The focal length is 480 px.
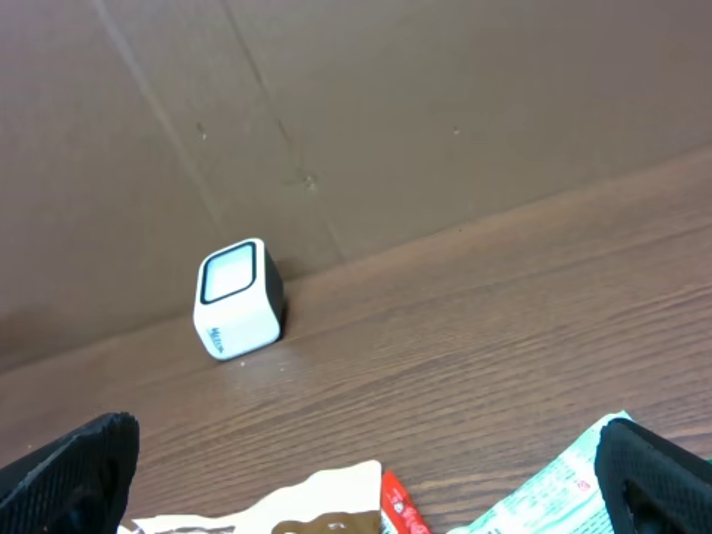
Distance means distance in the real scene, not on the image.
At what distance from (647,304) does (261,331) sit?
37.1 cm

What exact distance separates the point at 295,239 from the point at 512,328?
349 millimetres

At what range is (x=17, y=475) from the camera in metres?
0.069

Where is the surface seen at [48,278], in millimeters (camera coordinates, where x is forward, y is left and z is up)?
(753, 476, -17)

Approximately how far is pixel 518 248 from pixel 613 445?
43.9 cm

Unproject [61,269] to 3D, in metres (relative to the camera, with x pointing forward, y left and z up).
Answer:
(0.742, 0.448, -0.003)

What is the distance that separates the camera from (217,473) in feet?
1.283

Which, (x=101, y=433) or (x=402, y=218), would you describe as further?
(x=402, y=218)

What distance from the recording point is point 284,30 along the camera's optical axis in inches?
21.21

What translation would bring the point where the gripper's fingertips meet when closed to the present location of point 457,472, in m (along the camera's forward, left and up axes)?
(0.205, -0.061, -0.094)

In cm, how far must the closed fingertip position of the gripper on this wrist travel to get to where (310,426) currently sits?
31.7

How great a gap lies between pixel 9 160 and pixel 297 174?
40.2cm

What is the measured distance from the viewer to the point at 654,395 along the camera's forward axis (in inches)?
11.33

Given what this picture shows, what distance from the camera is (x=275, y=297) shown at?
56.7cm

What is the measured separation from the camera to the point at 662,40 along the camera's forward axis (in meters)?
0.495

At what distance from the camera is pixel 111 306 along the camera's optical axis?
0.762m

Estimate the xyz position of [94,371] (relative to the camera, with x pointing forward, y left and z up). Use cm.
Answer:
(68.2, 36.7, -14.7)

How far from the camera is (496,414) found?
1.069ft

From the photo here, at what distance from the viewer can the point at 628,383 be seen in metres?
0.303

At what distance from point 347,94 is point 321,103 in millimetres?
34

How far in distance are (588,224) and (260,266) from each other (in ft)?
1.173

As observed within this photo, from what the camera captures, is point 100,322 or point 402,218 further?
point 100,322

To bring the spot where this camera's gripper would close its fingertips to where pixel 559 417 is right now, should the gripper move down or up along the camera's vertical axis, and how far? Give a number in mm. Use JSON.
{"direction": "down", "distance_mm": 62}

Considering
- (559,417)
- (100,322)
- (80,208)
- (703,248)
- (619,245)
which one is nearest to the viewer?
(559,417)

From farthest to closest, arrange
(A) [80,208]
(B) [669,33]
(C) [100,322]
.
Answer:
(C) [100,322] → (A) [80,208] → (B) [669,33]

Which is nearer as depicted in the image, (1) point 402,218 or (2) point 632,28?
(2) point 632,28

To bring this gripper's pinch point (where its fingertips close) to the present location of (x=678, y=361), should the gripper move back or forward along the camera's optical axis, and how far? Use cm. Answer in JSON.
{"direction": "forward", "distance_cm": 20.7}
